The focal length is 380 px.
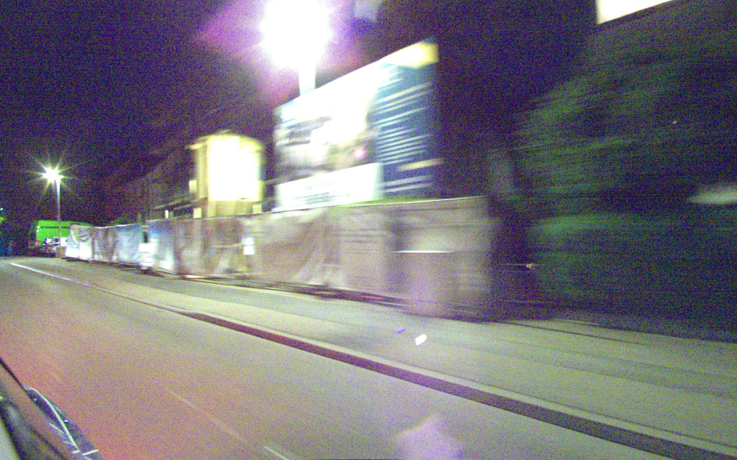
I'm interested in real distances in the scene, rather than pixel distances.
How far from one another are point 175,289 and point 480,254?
27.0 feet

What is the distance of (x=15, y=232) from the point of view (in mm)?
39688

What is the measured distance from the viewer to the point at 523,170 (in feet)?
44.0

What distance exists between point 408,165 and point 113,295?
8552mm

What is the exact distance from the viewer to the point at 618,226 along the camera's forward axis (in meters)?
5.31

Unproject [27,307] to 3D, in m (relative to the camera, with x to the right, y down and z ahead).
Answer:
(-7.30, 1.67, 8.35)

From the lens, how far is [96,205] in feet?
139

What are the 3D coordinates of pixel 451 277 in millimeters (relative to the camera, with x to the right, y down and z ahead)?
(1492, 799, 6448)

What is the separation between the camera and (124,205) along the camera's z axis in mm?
42998

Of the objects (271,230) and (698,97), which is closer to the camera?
(698,97)

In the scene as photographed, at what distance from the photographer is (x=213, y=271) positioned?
11.4 metres

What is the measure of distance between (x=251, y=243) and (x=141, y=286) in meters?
4.00

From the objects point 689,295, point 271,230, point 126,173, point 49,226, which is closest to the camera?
point 689,295

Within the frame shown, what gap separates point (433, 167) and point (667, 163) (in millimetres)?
3537

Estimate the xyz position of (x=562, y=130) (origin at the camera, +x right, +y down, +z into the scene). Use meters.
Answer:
(3.16, -1.51, 6.07)

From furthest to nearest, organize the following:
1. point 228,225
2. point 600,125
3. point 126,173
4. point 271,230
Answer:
point 126,173 → point 228,225 → point 271,230 → point 600,125

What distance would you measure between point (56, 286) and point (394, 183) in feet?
38.0

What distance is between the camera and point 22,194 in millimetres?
36935

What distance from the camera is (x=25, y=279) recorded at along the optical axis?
14629 mm

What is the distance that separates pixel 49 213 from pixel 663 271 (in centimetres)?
4490

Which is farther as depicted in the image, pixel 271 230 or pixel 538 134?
pixel 271 230

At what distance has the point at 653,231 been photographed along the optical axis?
16.6 feet

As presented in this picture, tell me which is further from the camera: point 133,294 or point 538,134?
point 133,294
